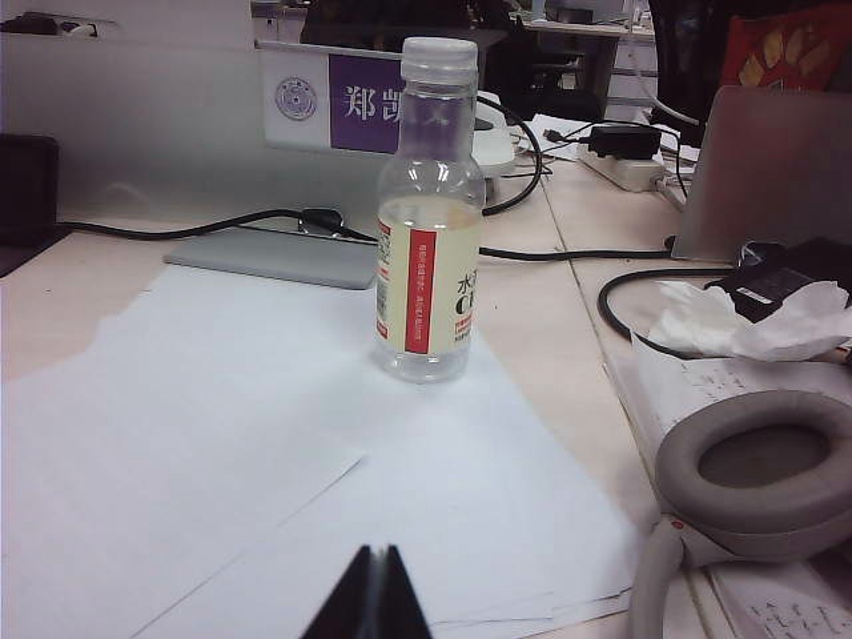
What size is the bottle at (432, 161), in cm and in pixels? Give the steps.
Physical size ~ 20.0 cm
Endpoints: (424, 381), (438, 39)
Size in pixels = sqrt((438 - 424)**2 + (381 - 39)**2) = 342 px
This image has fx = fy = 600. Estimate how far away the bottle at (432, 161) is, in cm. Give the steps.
Distance from the camera = focal length * physical size / size in pixels = 600 * 20.0 / 342 = 35.1 cm
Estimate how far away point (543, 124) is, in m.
1.069
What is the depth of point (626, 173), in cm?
78.6
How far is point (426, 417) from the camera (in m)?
0.363
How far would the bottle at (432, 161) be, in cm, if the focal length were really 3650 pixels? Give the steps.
Distance from the camera = focal length * physical size / size in pixels = 3650 * 20.0 / 342 = 213.5 cm
